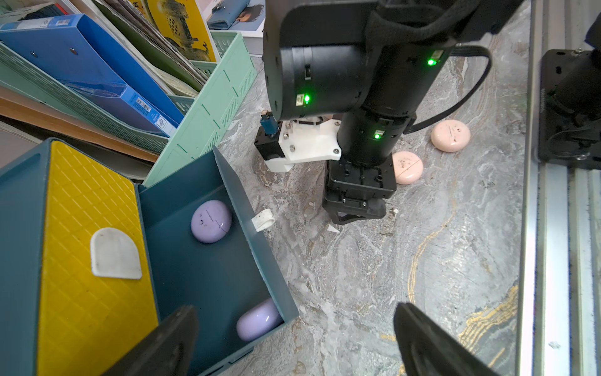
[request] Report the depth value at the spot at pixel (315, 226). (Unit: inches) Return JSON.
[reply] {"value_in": 12.4}
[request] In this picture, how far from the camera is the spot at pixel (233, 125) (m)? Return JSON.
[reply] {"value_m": 0.430}
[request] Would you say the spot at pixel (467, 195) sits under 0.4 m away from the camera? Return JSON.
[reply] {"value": true}
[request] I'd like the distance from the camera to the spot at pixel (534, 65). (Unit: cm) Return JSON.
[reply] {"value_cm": 33.6}
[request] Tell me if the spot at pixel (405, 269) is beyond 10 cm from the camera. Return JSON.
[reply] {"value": true}
